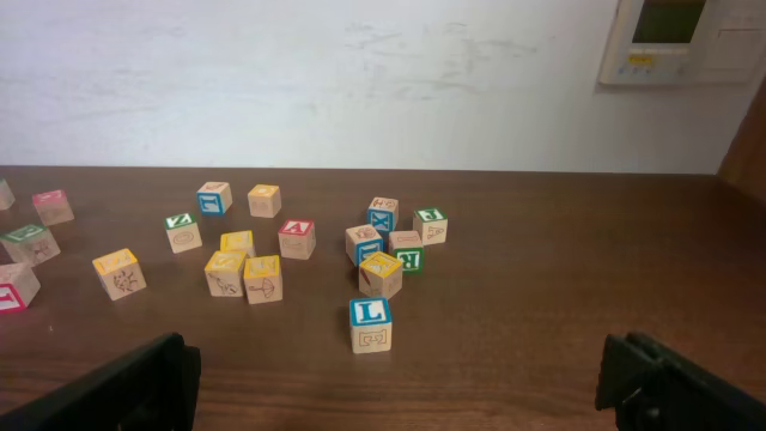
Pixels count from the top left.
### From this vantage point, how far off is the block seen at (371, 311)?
304 mm

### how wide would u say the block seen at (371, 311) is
31 mm

